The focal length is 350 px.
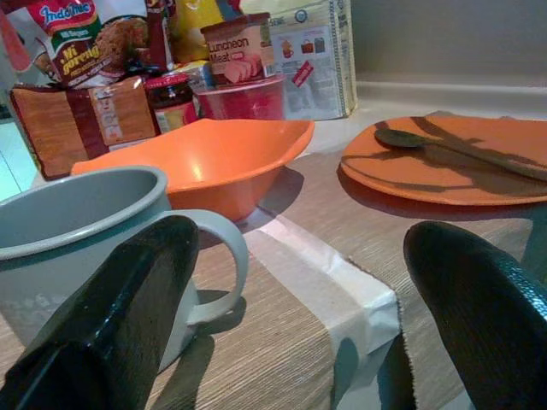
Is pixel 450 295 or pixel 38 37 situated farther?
pixel 38 37

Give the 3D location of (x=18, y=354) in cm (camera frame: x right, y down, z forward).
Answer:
(-13.6, 7.8, 17.8)

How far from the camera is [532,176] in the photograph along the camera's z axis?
0.257m

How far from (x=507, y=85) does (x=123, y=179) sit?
45.4 cm

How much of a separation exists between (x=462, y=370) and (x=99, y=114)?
0.509m

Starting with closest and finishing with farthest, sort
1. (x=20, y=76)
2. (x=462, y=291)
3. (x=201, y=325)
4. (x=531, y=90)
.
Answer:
1. (x=462, y=291)
2. (x=201, y=325)
3. (x=531, y=90)
4. (x=20, y=76)

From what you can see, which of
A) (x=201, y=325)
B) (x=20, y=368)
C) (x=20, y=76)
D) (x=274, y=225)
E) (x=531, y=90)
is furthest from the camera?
(x=20, y=76)

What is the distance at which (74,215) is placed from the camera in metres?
0.177

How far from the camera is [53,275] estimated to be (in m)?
0.117

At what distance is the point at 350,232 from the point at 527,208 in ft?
0.402

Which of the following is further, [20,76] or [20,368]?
[20,76]

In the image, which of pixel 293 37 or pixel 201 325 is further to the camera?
pixel 293 37

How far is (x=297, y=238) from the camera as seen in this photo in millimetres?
246

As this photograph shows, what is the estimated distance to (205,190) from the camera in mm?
209

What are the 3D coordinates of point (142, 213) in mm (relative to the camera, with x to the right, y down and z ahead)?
(-53, 4, 134)

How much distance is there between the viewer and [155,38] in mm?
469

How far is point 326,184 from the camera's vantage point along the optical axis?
1.061ft

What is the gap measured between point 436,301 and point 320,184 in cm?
24.3

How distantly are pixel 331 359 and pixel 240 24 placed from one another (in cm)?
38.8

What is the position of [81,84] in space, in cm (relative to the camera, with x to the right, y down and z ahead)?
(-26.1, -15.7, 45.2)

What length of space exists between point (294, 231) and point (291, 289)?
64 millimetres

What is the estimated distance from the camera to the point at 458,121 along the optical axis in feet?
1.287

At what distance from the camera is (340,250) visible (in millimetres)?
226
